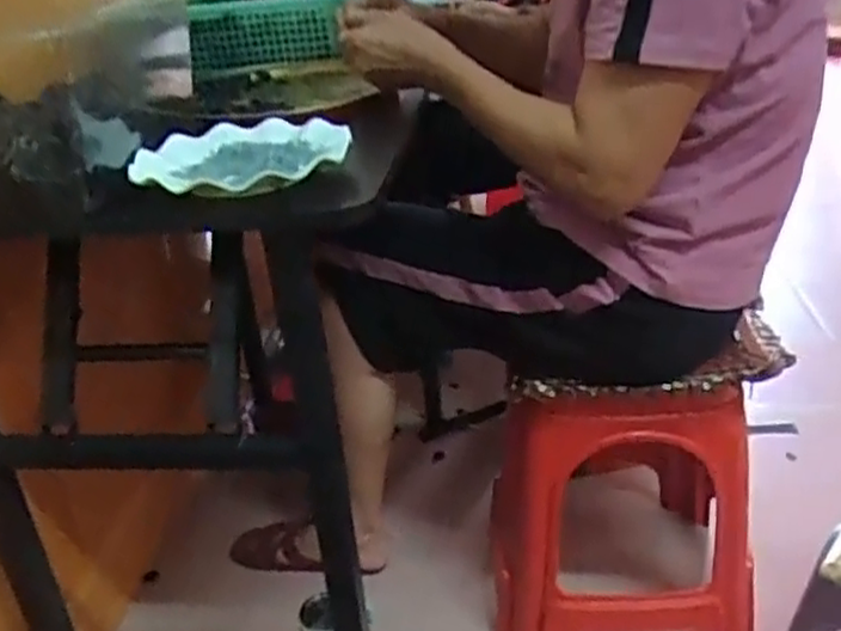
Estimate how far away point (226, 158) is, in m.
0.71
